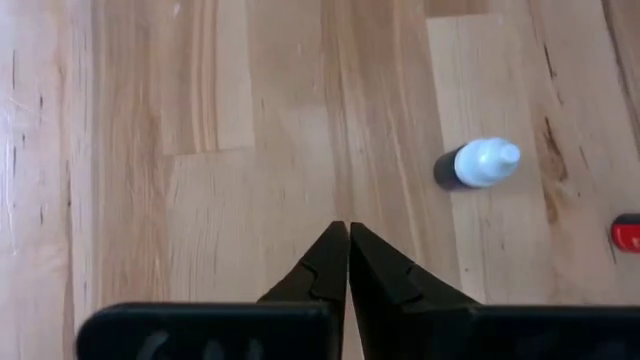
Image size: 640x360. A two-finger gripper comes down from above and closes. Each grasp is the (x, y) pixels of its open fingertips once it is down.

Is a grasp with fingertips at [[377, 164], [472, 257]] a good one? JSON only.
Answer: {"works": false, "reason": "misses"}

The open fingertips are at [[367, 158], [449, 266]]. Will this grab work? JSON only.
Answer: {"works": false, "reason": "misses"}

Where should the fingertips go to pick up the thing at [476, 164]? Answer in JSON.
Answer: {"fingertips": [[415, 125], [511, 214]]}

